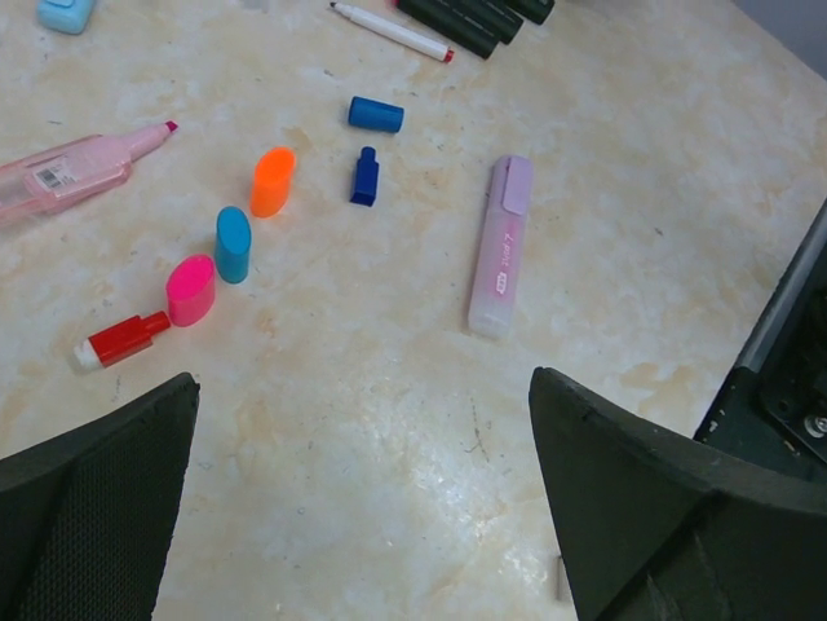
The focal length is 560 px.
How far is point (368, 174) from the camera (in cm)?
30.9
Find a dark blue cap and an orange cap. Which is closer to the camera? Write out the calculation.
Dark blue cap: pixel (375, 115), depth ≈ 32.4 cm
Orange cap: pixel (275, 167), depth ≈ 27.4 cm
Depths: 27.4 < 32.4
Closer: orange cap
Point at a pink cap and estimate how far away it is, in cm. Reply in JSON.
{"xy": [191, 277], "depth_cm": 24.2}
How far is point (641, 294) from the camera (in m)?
0.342
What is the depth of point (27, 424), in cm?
23.1
